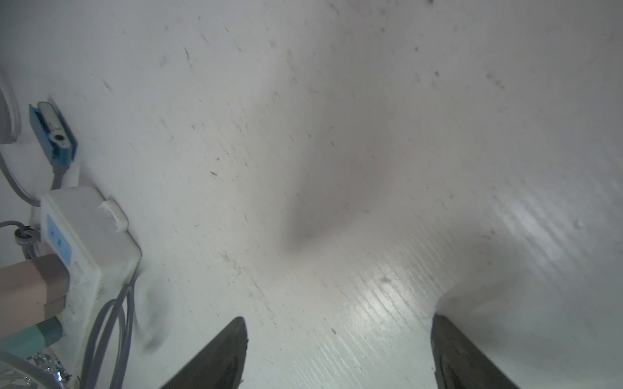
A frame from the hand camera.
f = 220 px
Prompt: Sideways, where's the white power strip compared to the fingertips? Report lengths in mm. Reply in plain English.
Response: The lateral offset of the white power strip from the gripper fingertips is 205 millimeters to the left.

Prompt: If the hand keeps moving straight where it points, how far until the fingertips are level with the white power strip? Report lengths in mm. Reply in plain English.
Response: For the fingertips to be even with the white power strip, the arm must advance 89 millimeters.

